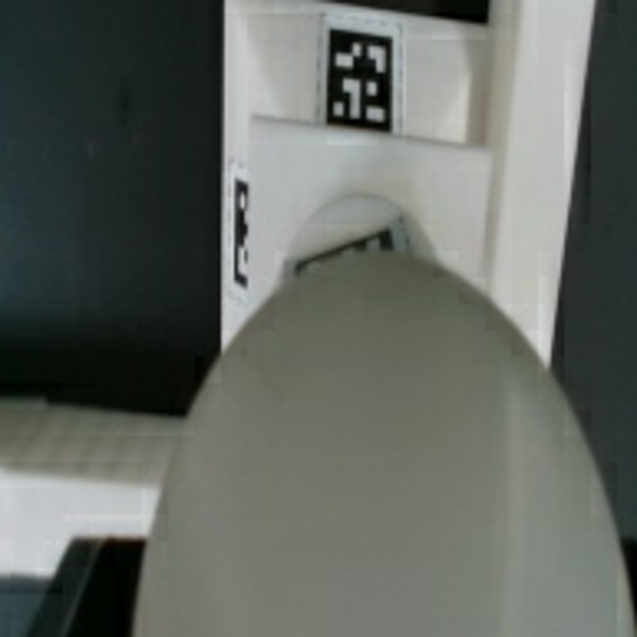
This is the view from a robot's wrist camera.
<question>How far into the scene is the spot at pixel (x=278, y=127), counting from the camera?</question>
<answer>12.0cm</answer>
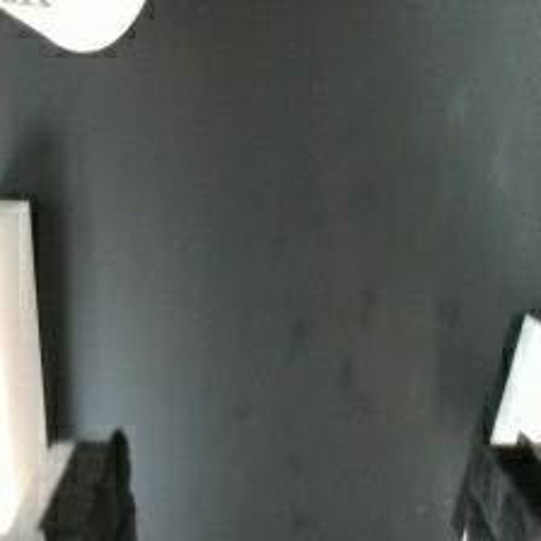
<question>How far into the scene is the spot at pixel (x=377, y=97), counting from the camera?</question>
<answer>19.5cm</answer>
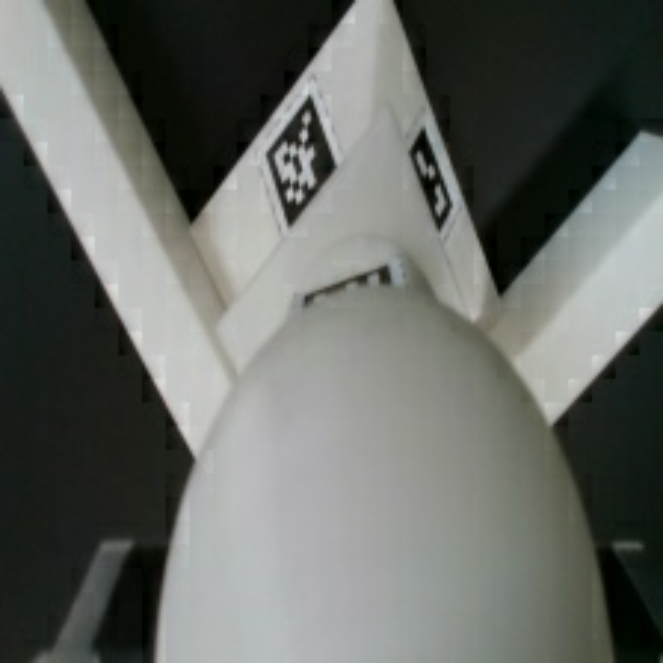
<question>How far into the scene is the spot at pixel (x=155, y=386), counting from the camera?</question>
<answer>19.1cm</answer>
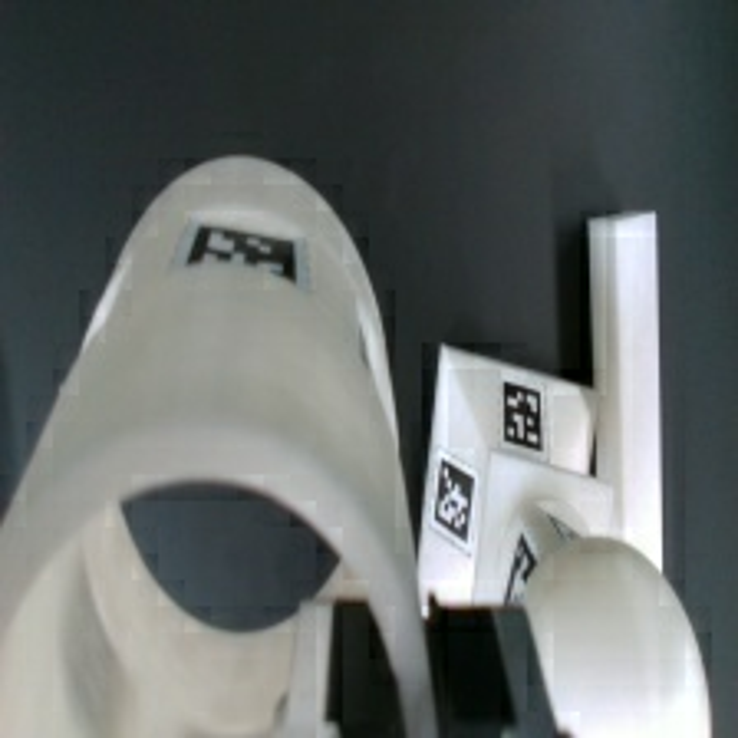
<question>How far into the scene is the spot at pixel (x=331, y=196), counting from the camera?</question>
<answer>27.7cm</answer>
